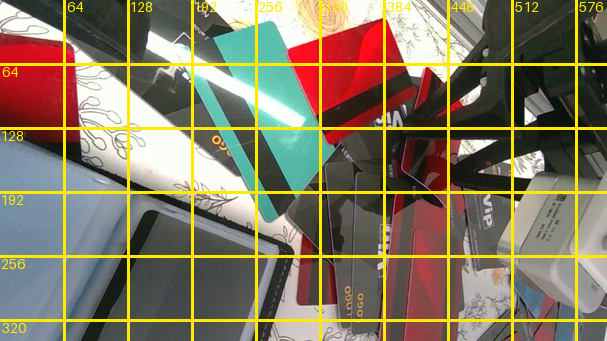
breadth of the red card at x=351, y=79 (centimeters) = 5
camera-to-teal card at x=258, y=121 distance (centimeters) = 17
